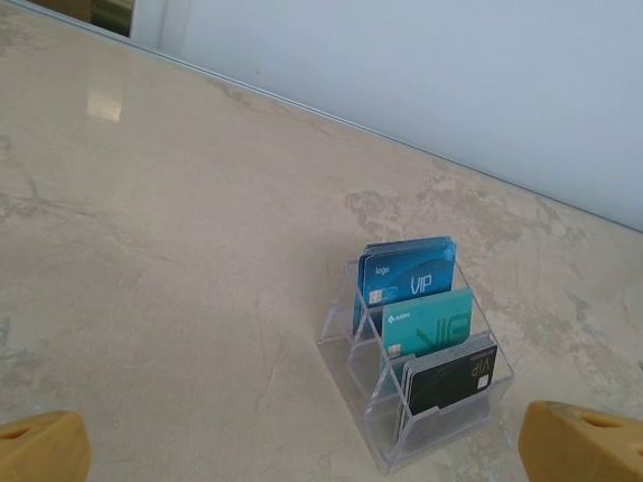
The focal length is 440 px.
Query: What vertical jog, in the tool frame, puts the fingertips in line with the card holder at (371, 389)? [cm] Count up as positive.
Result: -12.3
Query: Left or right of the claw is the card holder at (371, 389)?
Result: right
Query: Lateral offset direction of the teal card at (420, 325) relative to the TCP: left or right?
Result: right
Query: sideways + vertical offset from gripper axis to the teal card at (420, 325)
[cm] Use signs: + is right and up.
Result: [8.0, -8.9]
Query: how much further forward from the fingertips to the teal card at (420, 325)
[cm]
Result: 17.2
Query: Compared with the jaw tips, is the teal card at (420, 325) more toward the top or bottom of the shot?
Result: top
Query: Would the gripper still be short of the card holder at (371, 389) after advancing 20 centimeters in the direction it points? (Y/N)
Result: N
